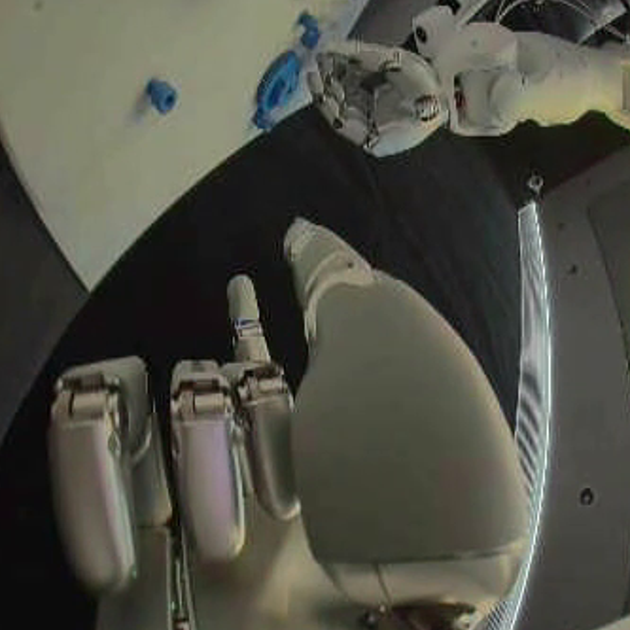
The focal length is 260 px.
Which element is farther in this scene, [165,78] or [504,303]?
[504,303]

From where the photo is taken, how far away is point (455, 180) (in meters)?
1.371

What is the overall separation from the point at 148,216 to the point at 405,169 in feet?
3.846

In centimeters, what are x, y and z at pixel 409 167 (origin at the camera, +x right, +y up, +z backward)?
(45.9, 58.1, -111.9)

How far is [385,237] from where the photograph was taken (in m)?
0.900

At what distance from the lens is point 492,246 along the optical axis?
1450 millimetres

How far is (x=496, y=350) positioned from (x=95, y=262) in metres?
1.584

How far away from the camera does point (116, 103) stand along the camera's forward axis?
0.293 ft

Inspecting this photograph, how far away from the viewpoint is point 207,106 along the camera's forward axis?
0.174 meters

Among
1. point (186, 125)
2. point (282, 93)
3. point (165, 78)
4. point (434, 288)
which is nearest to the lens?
point (165, 78)

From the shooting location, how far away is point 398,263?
908mm

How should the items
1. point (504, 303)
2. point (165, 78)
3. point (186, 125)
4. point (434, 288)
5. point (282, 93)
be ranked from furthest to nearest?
point (504, 303), point (434, 288), point (282, 93), point (186, 125), point (165, 78)

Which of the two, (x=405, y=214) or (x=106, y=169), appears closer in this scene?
(x=106, y=169)

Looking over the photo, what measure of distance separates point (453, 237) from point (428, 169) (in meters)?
0.329

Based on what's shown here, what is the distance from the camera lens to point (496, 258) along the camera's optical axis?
4.750 ft

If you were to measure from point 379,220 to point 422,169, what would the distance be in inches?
21.44

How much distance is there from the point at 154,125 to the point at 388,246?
862 mm

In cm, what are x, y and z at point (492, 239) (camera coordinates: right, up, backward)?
(122.5, 43.6, -148.1)

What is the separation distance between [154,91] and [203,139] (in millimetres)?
112

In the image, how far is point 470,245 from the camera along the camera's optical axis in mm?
1269

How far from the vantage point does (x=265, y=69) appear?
0.684ft

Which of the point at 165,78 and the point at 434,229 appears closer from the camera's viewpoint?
the point at 165,78

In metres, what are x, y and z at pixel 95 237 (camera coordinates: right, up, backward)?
(-0.166, 0.050, -0.147)
